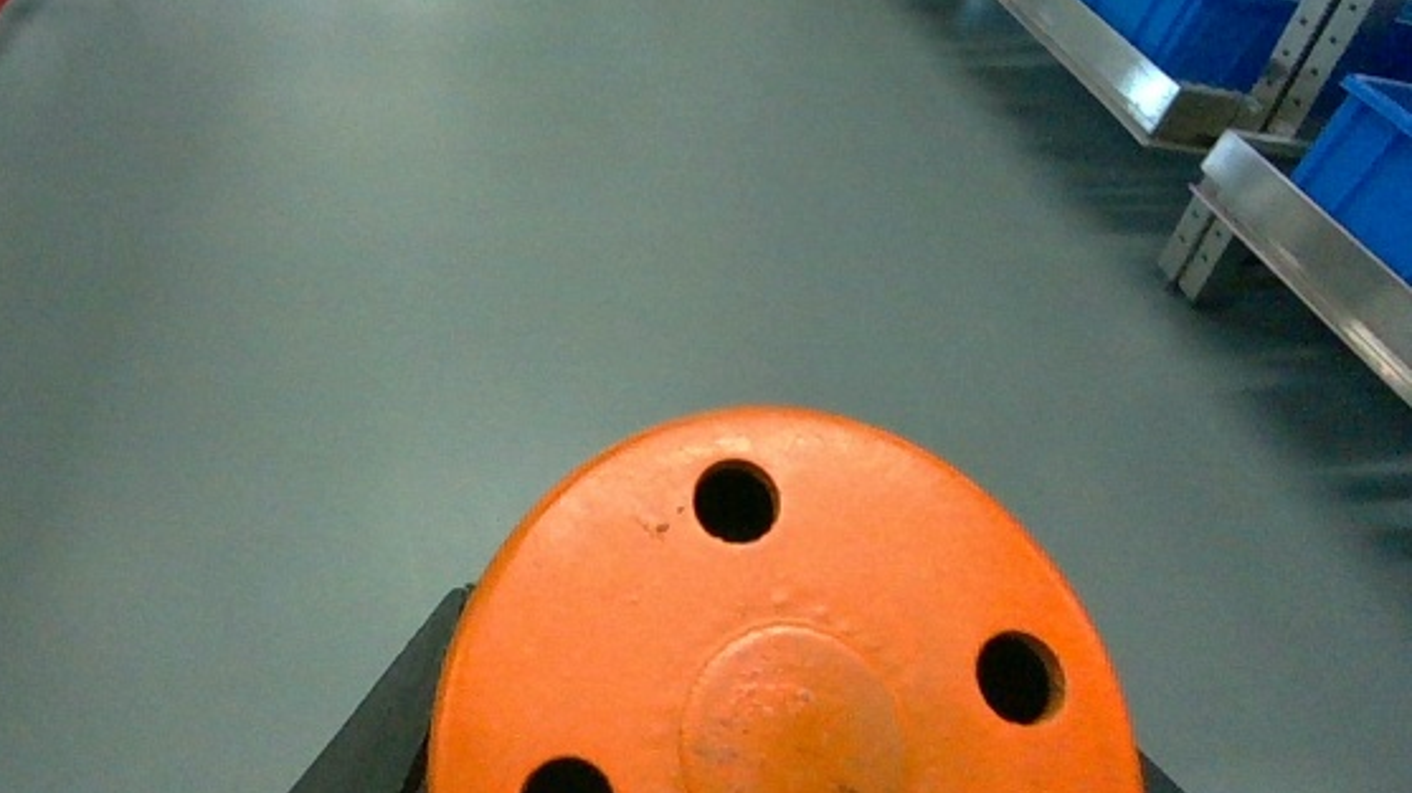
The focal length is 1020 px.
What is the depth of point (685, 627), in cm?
6.5
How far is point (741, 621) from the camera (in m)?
0.07
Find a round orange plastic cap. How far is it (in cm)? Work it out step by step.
Location: (771, 675)
Edges: (447, 667), (1111, 667)
Size in the image = 1111 - 447 = 664 px
Actual size: about 4.5 cm
Distance from the camera = focal length * actual size / size in the image = 1020 * 4.5 / 664 = 6.9 cm
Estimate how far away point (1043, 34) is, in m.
1.93
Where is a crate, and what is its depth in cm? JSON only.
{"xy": [1352, 173], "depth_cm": 132.7}
